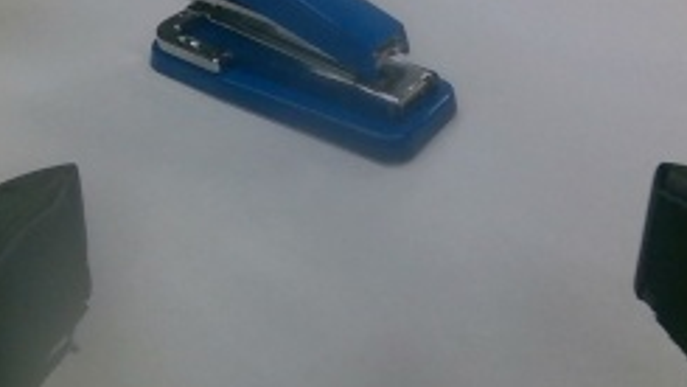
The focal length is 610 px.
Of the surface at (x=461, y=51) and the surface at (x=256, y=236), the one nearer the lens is the surface at (x=256, y=236).
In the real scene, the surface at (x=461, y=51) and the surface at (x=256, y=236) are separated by one hundred forty millimetres, point to point.
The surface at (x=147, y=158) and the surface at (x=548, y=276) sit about one hundred forty-two millimetres from each other.
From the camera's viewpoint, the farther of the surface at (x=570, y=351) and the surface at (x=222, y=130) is the surface at (x=222, y=130).
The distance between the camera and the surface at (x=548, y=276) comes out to one hundred eighty-three millimetres.
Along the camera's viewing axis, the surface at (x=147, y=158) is two hundred twenty-one millimetres out.
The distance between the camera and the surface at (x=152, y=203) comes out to two hundred four millimetres.
